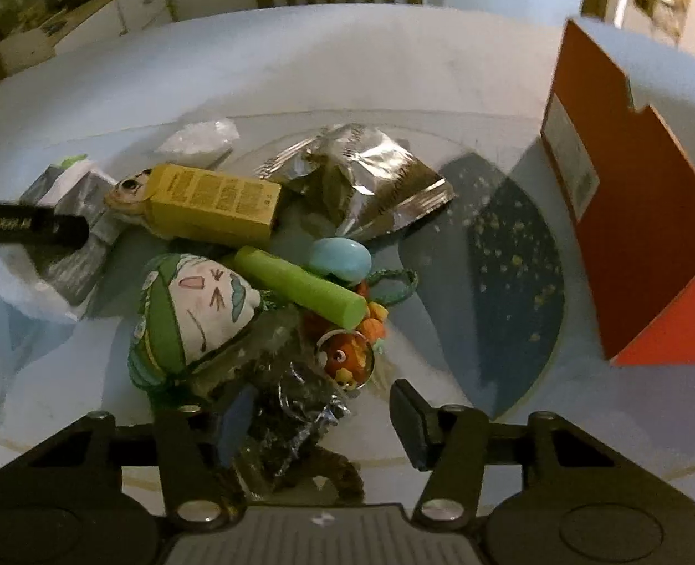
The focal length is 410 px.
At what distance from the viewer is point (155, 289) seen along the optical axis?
181 millimetres

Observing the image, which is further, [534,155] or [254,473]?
[534,155]

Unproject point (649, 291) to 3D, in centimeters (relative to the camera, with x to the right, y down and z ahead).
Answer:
(14.2, 0.3, 15.6)

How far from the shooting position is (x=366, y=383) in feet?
0.636

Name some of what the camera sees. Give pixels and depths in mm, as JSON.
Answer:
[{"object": "dark speckled round mat", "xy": [509, 264], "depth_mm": 233}, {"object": "green-and-white plush", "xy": [193, 308], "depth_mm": 175}, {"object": "orange keychain", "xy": [345, 356], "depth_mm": 187}, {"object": "green stick", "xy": [298, 286], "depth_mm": 197}, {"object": "yellow box", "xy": [215, 206], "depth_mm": 218}, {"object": "open red box", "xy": [642, 208], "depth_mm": 164}]

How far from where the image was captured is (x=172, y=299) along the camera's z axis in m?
0.175

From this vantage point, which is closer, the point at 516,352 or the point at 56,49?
the point at 516,352

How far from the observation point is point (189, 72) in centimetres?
39.2

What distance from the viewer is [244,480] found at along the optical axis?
0.158 m

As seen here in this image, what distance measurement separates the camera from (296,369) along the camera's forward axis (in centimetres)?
16.6

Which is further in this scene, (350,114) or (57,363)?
(350,114)

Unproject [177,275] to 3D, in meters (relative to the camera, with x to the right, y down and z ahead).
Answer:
(-0.080, -0.004, 0.185)

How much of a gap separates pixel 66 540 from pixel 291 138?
306mm

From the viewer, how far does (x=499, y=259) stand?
0.769 feet

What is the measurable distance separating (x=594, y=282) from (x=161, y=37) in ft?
1.966

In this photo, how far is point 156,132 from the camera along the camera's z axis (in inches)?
12.95

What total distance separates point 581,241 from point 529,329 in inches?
3.13
